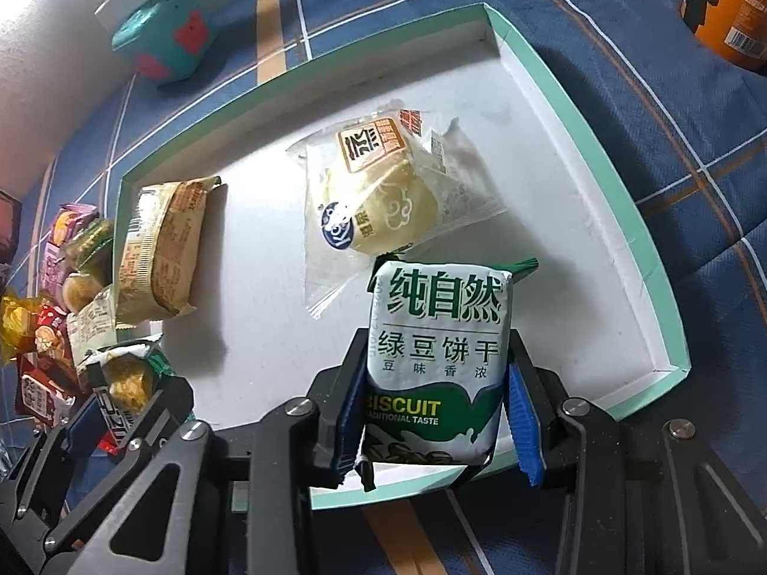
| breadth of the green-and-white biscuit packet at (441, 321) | 1.5 inches |
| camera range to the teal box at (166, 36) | 8.7 inches |
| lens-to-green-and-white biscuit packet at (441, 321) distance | 3.9 inches |
